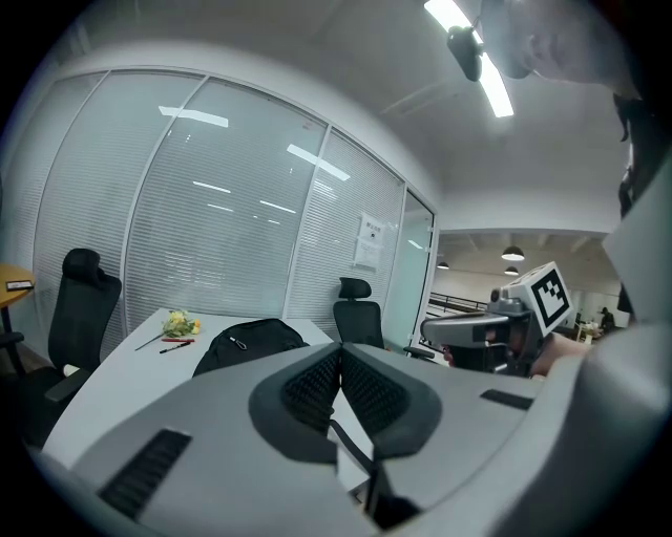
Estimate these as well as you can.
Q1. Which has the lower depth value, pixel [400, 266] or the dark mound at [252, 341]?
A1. It's the dark mound at [252, 341].

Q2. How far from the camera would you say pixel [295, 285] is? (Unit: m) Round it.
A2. Roughly 1.10 metres from the viewpoint.

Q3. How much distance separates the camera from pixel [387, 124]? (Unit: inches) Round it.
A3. Approximately 58 inches.

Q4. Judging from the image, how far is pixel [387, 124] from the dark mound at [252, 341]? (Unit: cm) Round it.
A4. Straight line: 242 centimetres.

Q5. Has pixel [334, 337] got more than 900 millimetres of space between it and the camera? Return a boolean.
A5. True

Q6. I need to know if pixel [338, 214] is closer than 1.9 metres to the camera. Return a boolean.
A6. True

